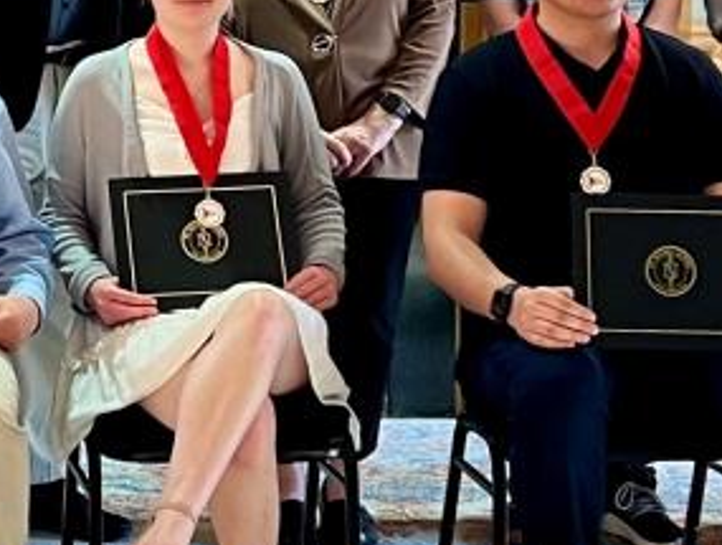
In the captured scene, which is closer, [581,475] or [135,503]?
[581,475]

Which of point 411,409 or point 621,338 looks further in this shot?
point 411,409

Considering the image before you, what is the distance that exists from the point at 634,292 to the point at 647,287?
0.8 inches

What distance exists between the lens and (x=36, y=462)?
377cm

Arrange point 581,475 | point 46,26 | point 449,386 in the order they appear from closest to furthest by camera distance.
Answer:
point 581,475
point 46,26
point 449,386

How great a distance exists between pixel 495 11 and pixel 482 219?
0.85 metres

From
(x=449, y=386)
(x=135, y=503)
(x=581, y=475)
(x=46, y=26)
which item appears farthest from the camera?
(x=449, y=386)

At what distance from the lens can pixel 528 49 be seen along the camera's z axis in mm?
3147

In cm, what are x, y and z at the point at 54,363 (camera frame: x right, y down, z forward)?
(-52, 15, 346)

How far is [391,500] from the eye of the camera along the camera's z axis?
14.2ft

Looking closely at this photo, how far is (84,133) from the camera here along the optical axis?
10.7 ft

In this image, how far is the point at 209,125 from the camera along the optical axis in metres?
3.26

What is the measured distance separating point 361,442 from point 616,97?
81 cm

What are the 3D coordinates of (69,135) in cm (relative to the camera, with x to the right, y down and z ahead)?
(-47, -22, 327)

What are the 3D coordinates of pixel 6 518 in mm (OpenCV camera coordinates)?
(-496, 343, 2877)

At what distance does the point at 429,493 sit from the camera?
4.42m

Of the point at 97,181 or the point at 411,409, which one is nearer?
the point at 97,181

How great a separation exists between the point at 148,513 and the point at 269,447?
128 cm

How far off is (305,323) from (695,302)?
0.57 m

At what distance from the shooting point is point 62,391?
3135 mm

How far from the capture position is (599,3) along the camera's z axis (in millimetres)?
3107

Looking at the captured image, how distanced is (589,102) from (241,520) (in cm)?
83

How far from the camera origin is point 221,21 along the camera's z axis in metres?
3.55
